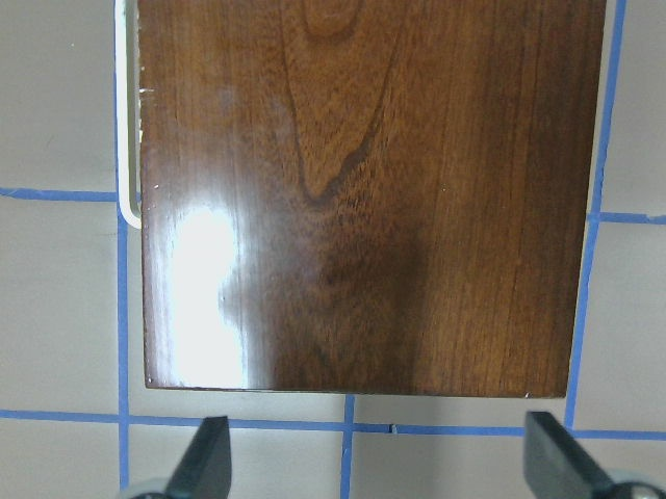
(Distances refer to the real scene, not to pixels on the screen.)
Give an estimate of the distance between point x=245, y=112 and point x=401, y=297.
14.1 cm
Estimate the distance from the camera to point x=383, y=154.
27.9 cm
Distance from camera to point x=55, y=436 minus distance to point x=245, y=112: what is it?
24.7 cm
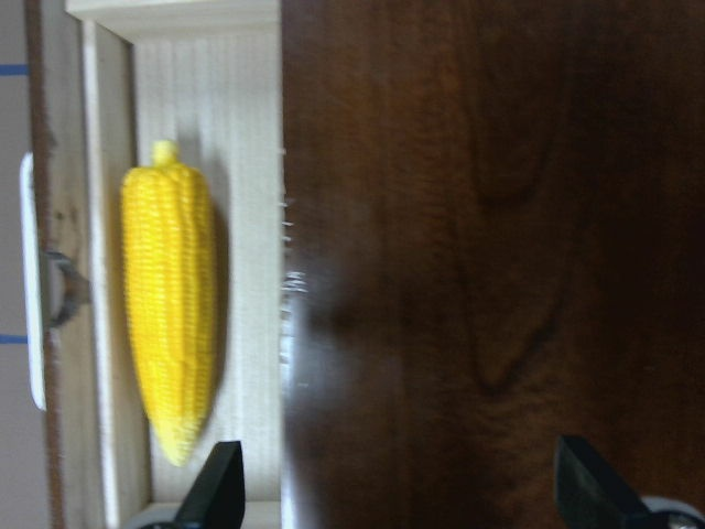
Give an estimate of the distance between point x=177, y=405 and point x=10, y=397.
27.9 cm
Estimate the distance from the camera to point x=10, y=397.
46.9 cm
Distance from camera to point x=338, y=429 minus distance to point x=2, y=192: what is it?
-22.3 cm
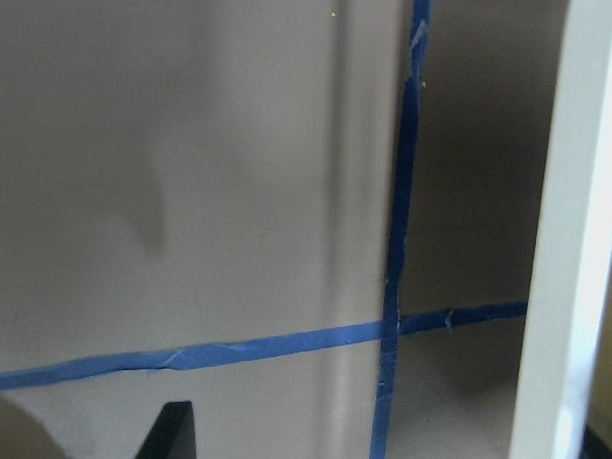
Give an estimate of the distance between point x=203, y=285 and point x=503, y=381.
19.9 cm
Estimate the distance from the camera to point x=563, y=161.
13.1 cm
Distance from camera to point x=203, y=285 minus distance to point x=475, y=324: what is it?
-7.4 cm
